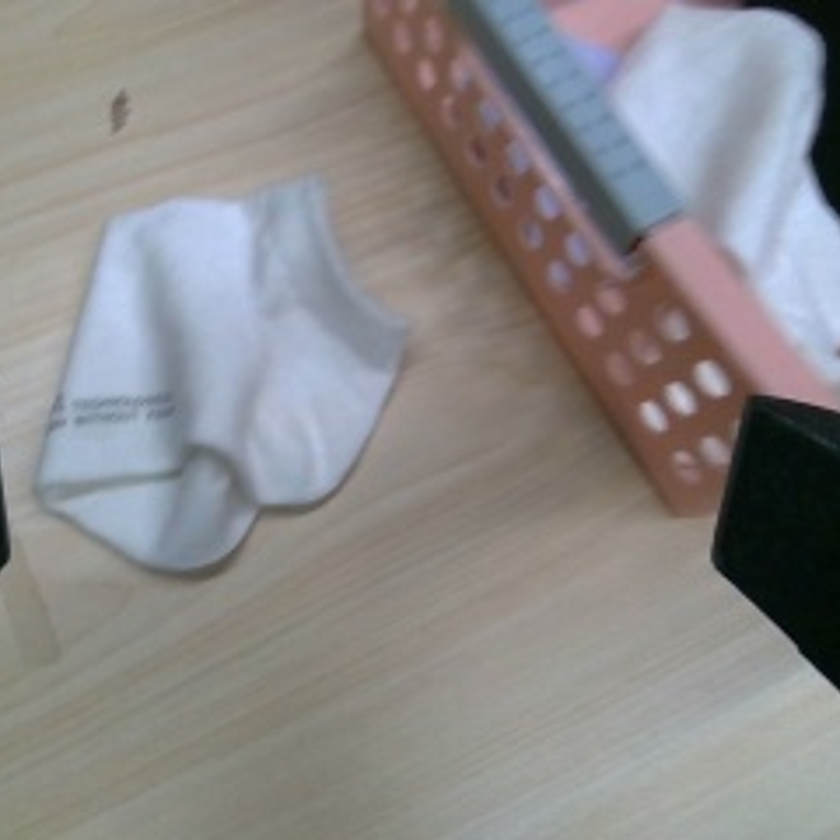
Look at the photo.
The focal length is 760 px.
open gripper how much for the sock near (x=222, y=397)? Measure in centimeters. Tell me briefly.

Probably around 9.1 centimetres.

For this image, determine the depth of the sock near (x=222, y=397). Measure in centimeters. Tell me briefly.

21.9 centimetres, roughly.

